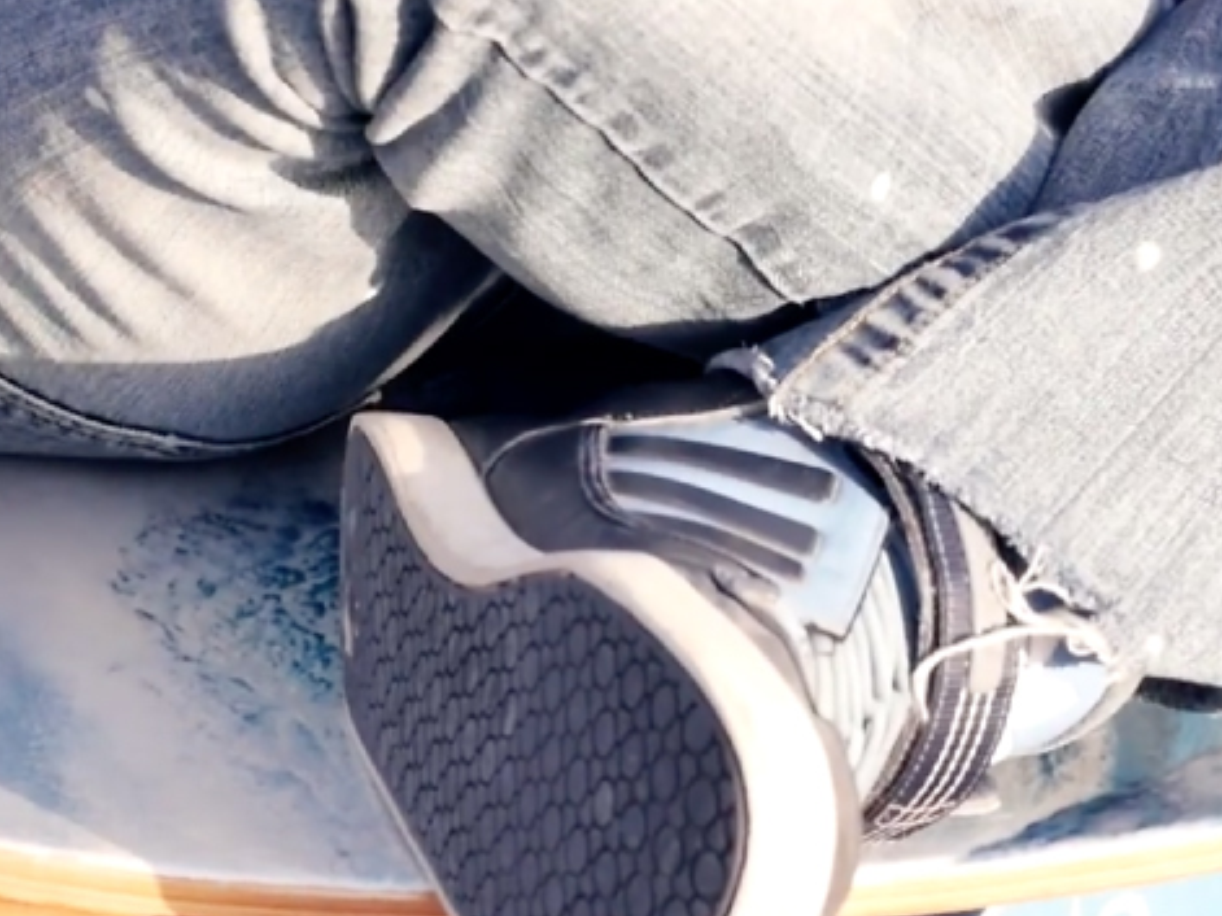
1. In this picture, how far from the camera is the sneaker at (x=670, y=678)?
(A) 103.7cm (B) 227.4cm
(A)
